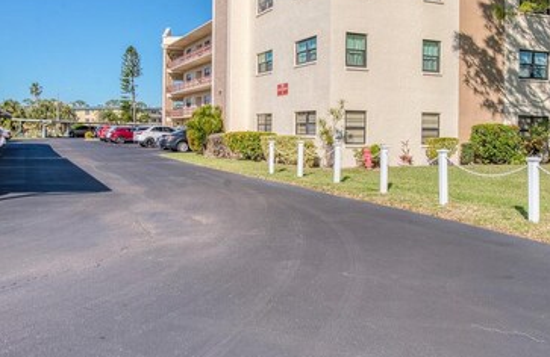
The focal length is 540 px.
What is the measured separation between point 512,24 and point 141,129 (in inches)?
1247

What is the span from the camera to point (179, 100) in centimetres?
5286

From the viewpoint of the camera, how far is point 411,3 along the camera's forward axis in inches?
866

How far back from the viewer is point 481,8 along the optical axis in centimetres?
2357

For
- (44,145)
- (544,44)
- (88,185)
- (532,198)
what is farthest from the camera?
(44,145)

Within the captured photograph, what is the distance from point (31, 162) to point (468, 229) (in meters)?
20.8

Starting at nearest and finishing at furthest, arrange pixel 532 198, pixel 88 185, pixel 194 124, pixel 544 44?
1. pixel 532 198
2. pixel 88 185
3. pixel 544 44
4. pixel 194 124

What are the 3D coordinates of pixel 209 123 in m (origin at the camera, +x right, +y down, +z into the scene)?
(-3.58, -3.08, 29.56)

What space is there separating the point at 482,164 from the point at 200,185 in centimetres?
1363

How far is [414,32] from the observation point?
2211 centimetres

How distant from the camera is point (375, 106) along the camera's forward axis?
21725 mm

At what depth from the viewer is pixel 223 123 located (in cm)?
2952

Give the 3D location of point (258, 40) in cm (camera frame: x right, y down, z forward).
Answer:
(-84, -710, 2696)

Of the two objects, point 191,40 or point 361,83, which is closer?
point 361,83

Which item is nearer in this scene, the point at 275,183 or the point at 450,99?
the point at 275,183

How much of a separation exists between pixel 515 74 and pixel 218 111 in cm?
1539

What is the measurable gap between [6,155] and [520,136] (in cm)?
2684

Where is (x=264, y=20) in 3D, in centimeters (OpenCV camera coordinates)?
(-52, -793, 2626)

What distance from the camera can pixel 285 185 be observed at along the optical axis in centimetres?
1546

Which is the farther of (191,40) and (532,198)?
(191,40)

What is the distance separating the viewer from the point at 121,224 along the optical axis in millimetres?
8995

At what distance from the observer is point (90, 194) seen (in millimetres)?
12903

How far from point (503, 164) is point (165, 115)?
38152 mm
